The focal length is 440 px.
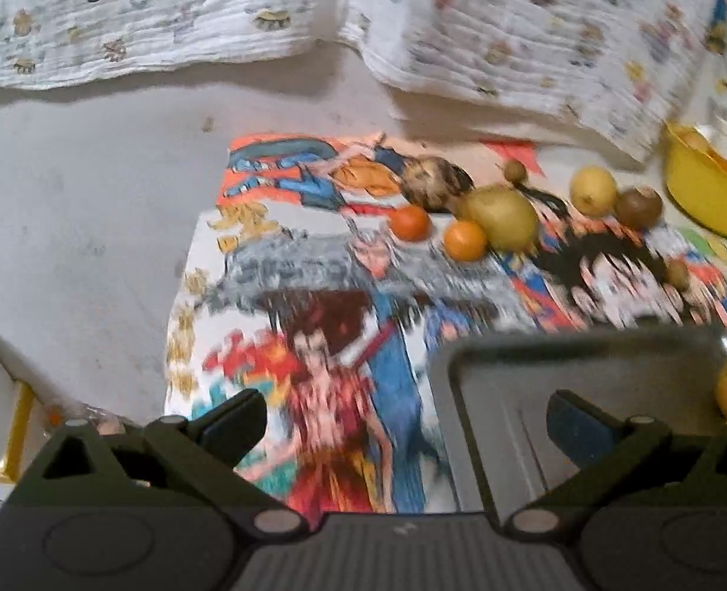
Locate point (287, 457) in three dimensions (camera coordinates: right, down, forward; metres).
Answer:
(-0.042, 0.086, 0.221)

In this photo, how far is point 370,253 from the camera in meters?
0.349

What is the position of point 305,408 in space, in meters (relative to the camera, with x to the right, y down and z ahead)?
(-0.033, 0.064, 0.241)

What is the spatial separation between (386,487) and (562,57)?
484 mm

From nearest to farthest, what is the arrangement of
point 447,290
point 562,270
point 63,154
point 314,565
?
1. point 314,565
2. point 447,290
3. point 562,270
4. point 63,154

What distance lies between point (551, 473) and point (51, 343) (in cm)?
79.9

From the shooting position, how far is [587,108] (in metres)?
0.464

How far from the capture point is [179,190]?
0.510m

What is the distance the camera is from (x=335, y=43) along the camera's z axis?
0.418 m

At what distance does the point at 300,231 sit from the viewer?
1.146 ft

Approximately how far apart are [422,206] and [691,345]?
0.277 m

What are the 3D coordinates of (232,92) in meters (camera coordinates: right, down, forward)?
(-0.151, -0.224, 0.441)

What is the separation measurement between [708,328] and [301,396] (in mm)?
343

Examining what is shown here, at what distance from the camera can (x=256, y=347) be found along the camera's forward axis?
25.7 cm

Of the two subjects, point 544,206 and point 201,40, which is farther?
point 544,206

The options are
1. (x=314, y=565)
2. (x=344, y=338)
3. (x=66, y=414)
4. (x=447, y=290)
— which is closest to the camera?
(x=314, y=565)

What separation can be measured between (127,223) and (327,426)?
0.449m

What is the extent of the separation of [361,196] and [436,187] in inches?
3.00

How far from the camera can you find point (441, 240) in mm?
376

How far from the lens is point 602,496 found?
6.2cm

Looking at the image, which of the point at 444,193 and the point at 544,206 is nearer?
the point at 444,193

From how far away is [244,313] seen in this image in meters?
0.271

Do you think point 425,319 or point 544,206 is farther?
point 544,206
